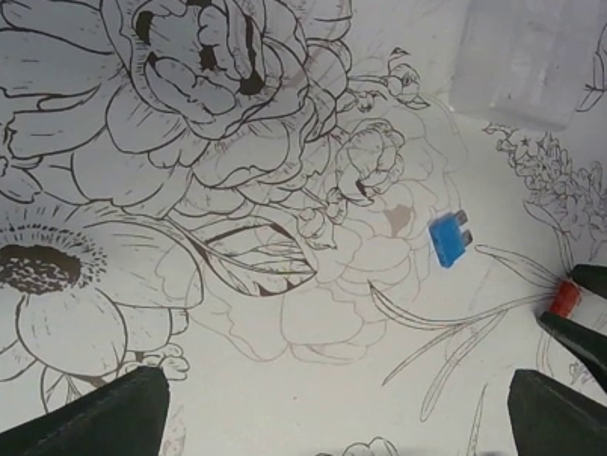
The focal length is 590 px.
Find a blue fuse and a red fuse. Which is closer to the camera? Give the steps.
Blue fuse: at (452, 242), depth ≈ 24.8 cm
Red fuse: at (565, 302), depth ≈ 29.7 cm
Comparison: 24.8 < 29.7
Closer: blue fuse
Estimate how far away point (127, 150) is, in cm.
17.5
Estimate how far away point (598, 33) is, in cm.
26.0
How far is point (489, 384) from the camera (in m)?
0.292
